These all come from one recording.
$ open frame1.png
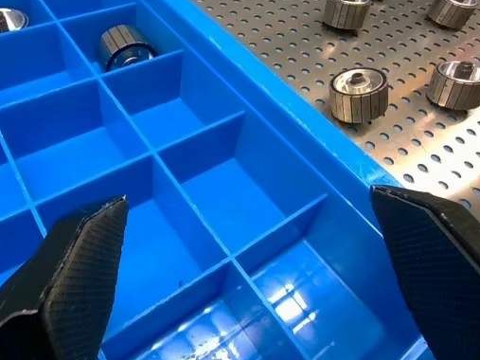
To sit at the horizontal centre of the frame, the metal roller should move left.
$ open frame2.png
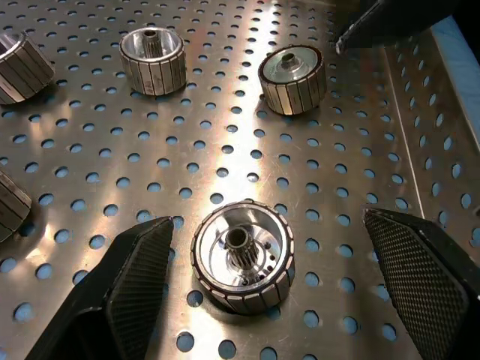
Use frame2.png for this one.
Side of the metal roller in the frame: left.
